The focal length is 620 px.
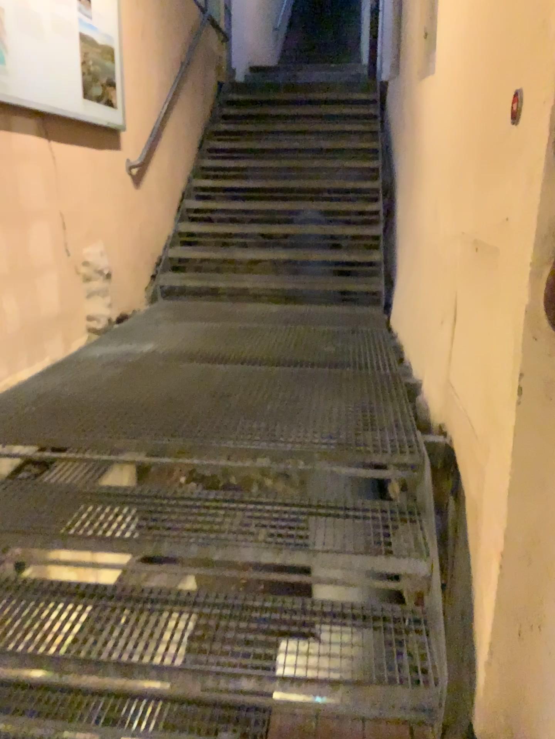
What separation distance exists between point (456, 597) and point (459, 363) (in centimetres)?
69

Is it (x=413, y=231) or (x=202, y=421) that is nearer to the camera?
(x=202, y=421)

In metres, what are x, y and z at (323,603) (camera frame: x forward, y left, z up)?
(1.76, -0.14, -0.69)

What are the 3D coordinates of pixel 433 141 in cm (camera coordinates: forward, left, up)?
(304, -77, 108)

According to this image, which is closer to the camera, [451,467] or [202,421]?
[451,467]

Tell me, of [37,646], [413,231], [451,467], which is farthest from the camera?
[413,231]

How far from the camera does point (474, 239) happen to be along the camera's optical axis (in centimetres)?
173

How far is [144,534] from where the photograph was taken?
180 cm

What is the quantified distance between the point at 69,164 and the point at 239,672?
8.48 ft

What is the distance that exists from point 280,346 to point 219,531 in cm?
158

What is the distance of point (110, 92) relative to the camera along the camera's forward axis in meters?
3.48

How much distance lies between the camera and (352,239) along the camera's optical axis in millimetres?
4633

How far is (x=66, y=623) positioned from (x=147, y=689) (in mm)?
296

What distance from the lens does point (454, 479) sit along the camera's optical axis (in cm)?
196

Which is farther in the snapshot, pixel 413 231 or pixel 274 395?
pixel 413 231

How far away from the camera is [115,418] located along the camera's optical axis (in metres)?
2.19

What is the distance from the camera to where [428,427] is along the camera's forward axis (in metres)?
2.34

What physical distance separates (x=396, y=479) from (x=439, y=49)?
1.95 meters

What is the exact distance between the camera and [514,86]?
1.28 metres

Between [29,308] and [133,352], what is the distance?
56 cm

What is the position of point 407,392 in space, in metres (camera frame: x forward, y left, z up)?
(2.55, -0.54, -0.13)

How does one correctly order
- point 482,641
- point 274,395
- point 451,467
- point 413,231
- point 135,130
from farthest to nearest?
point 135,130, point 413,231, point 274,395, point 451,467, point 482,641

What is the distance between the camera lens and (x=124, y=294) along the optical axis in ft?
13.0
